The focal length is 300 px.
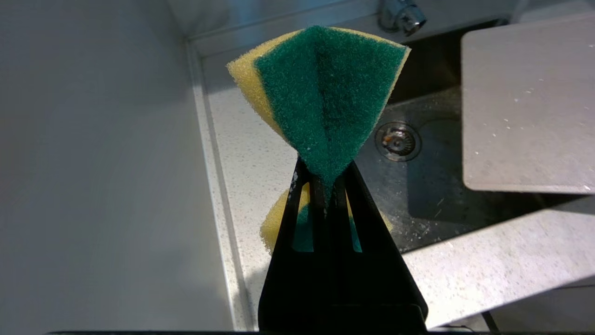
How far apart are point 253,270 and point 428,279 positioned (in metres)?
0.247

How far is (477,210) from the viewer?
673 mm

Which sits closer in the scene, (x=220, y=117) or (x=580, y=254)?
(x=580, y=254)

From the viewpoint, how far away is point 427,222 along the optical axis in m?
0.673

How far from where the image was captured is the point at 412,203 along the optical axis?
2.305 feet

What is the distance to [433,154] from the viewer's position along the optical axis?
29.84 inches

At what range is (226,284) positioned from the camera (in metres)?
0.396

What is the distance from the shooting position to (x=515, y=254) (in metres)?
0.428

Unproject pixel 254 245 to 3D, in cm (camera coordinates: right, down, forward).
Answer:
(-6.8, 11.3, 46.2)

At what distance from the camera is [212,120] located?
1.870 ft

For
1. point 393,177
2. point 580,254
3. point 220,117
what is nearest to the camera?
point 580,254

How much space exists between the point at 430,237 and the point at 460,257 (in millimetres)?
232

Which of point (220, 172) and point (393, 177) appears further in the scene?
point (393, 177)

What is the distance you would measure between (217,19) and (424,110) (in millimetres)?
563

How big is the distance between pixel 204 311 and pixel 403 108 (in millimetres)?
716

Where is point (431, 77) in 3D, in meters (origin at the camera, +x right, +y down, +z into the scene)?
(0.338, -0.240, 0.772)

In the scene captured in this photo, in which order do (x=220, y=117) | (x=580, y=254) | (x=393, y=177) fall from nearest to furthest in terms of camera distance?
(x=580, y=254), (x=220, y=117), (x=393, y=177)

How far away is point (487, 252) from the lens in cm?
43.1

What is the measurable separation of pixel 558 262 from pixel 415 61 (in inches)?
19.36

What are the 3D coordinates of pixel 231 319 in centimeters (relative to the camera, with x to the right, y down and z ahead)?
(-8.2, 18.3, 37.3)

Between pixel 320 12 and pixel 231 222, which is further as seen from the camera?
pixel 320 12

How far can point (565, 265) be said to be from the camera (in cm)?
41.8

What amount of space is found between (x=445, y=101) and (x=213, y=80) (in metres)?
0.610
